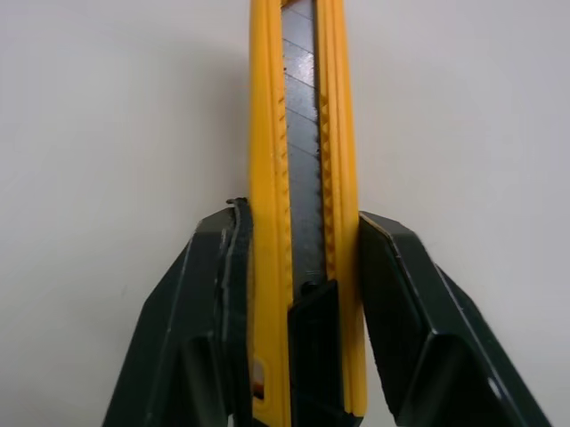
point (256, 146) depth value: 90mm
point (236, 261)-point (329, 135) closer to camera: point (236, 261)
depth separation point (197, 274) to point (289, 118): 33mm
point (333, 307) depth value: 84mm
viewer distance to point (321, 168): 93mm
